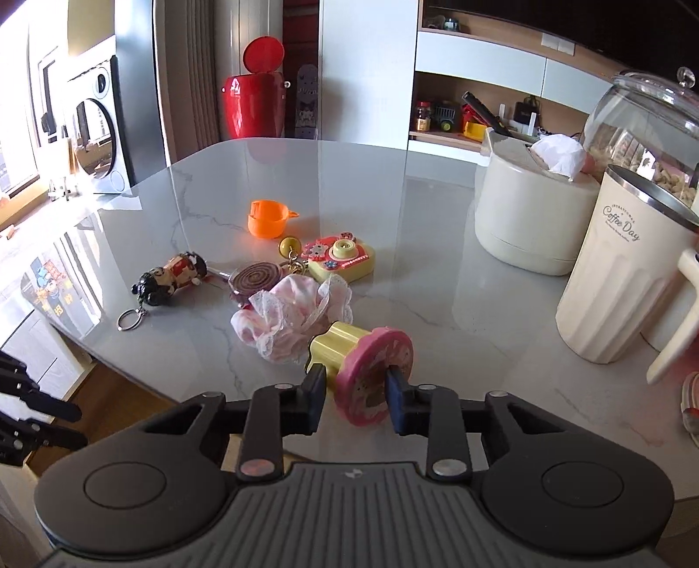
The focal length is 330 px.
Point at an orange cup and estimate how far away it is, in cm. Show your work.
Pixel: (268, 217)
Opposite edges: (271, 238), (274, 201)
Size in pixels = √((274 - 271)² + (238 - 201)²) = 37 px
True size ≈ 4.5 cm
Depth = focal length · true size / size in pixels = 330 · 4.5 / 37 = 40.1 cm
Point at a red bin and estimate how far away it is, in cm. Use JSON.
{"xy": [253, 99], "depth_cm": 112.3}
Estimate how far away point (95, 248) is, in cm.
38.1
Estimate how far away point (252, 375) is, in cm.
24.8
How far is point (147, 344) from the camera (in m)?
0.261
